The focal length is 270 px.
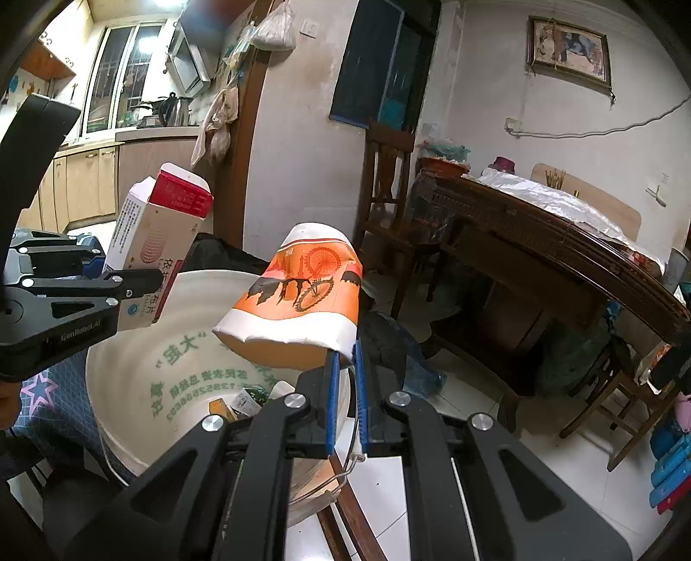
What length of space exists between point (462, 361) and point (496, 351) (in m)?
0.225

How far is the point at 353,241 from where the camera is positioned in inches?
59.78

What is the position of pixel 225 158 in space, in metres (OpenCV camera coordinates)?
(-0.512, -0.532, 0.923)

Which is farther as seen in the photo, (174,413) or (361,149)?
(361,149)

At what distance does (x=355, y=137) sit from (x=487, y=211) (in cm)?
96.6

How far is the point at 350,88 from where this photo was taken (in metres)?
1.039

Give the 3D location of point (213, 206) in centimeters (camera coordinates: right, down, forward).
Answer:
(-67.2, -39.9, 116.0)

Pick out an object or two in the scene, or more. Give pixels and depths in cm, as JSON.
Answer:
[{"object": "bucket", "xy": [130, 358], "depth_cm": 20.8}, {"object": "carton", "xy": [151, 242], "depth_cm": 13.4}, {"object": "dark wooden table", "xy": [540, 242], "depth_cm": 38.9}, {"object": "paper cup", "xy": [302, 298], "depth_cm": 14.0}]

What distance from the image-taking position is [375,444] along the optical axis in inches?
2.51

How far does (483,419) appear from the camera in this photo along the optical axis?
0.207 feet

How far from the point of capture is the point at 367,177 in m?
1.320

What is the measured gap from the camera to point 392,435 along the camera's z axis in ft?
0.216

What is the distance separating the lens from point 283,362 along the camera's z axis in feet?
0.429

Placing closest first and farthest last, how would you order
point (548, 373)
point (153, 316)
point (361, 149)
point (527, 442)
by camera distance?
point (153, 316) < point (527, 442) < point (548, 373) < point (361, 149)

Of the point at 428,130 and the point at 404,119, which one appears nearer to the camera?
the point at 428,130

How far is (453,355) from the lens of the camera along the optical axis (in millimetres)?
1117

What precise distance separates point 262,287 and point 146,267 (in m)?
0.086

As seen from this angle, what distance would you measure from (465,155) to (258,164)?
1.229m
